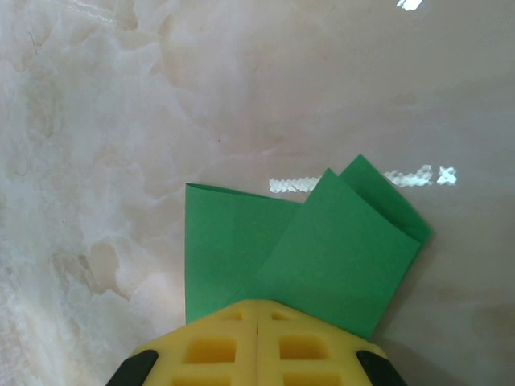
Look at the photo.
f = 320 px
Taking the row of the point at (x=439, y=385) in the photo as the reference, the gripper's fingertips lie above it.
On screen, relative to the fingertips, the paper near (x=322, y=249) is higher.
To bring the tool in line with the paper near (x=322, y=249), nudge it right.
